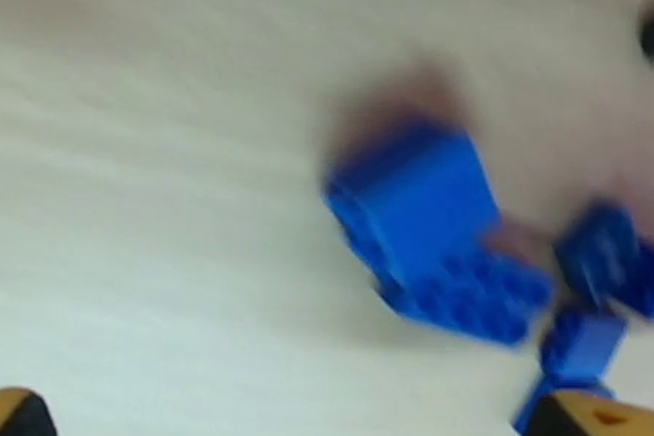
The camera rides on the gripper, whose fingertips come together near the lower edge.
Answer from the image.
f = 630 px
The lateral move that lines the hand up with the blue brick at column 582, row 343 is thirteen centimetres right.
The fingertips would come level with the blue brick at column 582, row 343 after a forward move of eleven centimetres.
